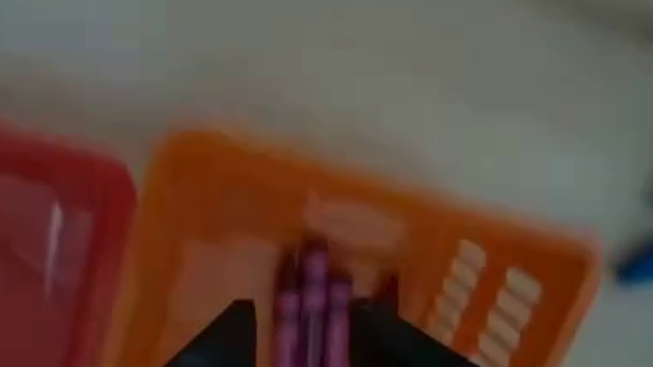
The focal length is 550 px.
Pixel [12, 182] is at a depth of sixteen centimetres.
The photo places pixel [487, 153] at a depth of eighteen centimetres.
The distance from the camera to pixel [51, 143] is sixteen centimetres.
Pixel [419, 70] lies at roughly eighteen centimetres from the camera.
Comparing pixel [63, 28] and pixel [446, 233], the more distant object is pixel [446, 233].
